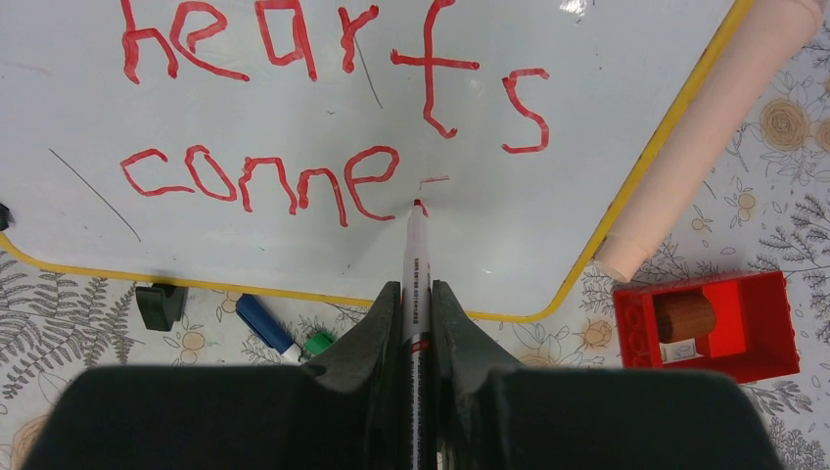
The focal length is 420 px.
**Question:** sideways offset the red box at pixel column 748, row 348 vs gripper
Use cm.
**Answer:** 21.7 centimeters to the right, approximately.

**Question:** What's the straight-line gap from fingertip to the marker at pixel column 252, row 312? Use cm.
**Answer:** Close to 14.3 centimeters.

**Question:** Going 10 centimeters along the direction the fingers point: short of the red box still?
**Answer:** No

